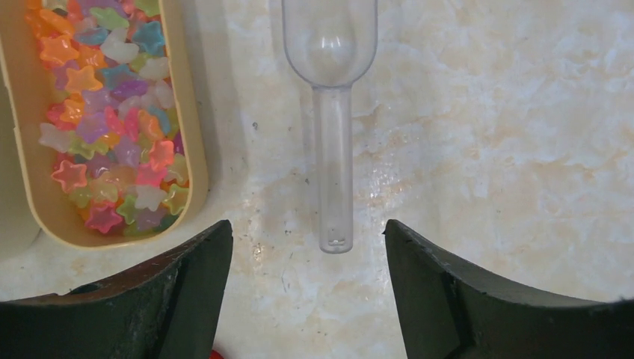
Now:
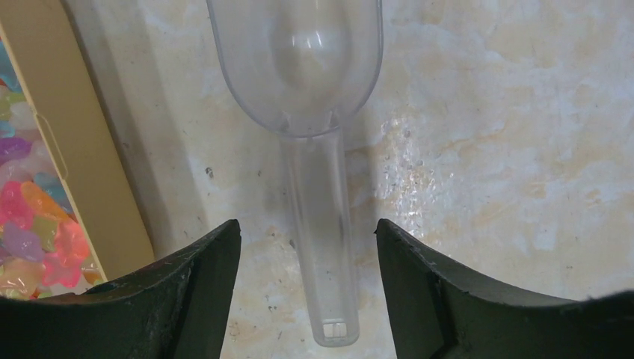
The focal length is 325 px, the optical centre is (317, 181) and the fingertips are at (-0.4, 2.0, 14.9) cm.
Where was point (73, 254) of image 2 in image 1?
[162, 163]
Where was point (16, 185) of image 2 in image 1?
[136, 110]
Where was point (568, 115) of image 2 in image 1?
[490, 106]
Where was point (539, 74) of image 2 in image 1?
[470, 79]
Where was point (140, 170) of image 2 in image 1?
[206, 120]
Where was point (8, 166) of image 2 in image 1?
[132, 99]
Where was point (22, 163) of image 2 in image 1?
[142, 97]
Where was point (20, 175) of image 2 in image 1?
[139, 105]
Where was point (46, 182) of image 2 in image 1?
[155, 111]
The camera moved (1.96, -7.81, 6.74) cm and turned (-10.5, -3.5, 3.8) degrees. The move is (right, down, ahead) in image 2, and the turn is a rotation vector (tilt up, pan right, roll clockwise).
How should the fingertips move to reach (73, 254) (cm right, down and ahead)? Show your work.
In image 1: (162, 163)
Lens distortion: small
With the camera's turn undone = (162, 163) rotated by (10.5, 3.5, -3.8) degrees = (180, 113)
Shift in y = 113 - 254 = -141 px
Pixels from centre = 113 - 181 = -68 px
Depth = (focal length × move down - pixels from centre × move ahead) / shift = (325 × (-7.81) - (-68) × 6.74) / (-141) = (-2538.25 - (-458.32)) / (-141) = -2079.93 / (-141) = 14.8 cm
Right of the camera ≈ -11.3 cm
Down from the camera ≈ 3.4 cm
From the fingertips = (right, down, depth) - fingertips = (-11.3, 3.4, 14.8) - (-0.4, 2.0, 14.9) = (-10.9, 1.4, -0.1) cm
Between the fingers? no
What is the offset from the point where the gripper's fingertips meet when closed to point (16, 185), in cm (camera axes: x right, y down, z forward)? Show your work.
In image 1: (136, 110)
Lens distortion: small
With the camera's turn undone = (136, 110) rotated by (10.5, 3.5, -3.8) degrees = (146, 60)
Shift in x = 146 - 16 = 130 px
Pixels from centre = 146 - 317 = -171 px
Depth = (focal length × move right - pixels from centre × move ahead) / shift = (325 × 1.96 - (-171) × 6.74) / 130 = (637 - (-1152.54)) / 130 = 1789.54 / 130 = 13.8 cm
Right of the camera ≈ -13.0 cm
Down from the camera ≈ 0.1 cm
From the fingertips = (right, down, depth) - fingertips = (-13.0, 0.1, 13.8) - (-0.4, 2.0, 14.9) = (-12.6, -1.9, -1.1) cm
Between the fingers? no
